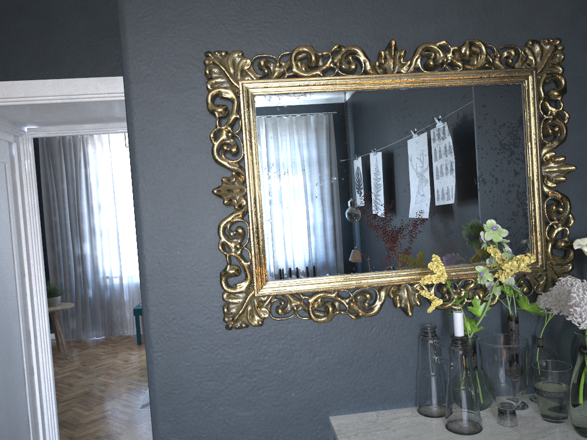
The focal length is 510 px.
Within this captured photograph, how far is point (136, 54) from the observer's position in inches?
54.9

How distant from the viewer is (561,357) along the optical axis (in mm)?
1553

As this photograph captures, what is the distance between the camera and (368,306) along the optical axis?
1.44m

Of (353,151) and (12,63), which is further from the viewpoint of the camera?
(12,63)

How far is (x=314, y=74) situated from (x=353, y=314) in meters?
0.68

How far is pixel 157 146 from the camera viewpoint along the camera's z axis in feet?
4.62

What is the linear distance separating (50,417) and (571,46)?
11.7 ft

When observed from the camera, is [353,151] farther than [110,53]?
No

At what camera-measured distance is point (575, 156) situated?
1536 millimetres

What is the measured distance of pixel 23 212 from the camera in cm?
327

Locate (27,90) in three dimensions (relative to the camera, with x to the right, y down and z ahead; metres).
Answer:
(-1.26, -0.65, 2.41)

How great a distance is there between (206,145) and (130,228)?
232 inches

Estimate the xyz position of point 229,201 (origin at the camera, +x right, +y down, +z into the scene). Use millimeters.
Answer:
(-176, -71, 1384)

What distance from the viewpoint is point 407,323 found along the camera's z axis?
59.0 inches

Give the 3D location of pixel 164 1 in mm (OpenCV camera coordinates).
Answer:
(-355, -623, 1397)

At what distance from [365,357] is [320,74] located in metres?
0.82

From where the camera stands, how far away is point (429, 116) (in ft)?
4.80

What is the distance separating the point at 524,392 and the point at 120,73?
7.23ft

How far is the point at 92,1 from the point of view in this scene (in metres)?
2.46

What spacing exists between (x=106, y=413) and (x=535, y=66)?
4.07 meters

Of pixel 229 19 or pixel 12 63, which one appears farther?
pixel 12 63
